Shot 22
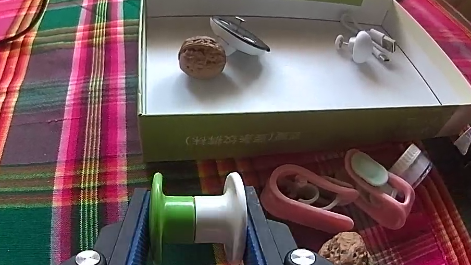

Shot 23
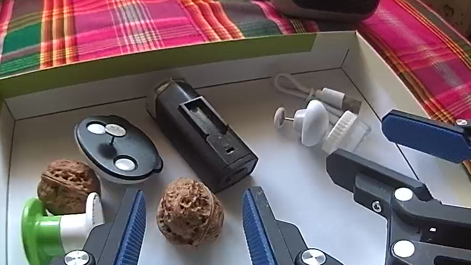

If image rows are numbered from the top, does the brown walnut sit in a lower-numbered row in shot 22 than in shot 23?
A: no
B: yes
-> B
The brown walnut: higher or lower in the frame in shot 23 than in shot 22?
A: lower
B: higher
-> A
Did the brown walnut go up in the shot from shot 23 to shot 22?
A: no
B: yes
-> B
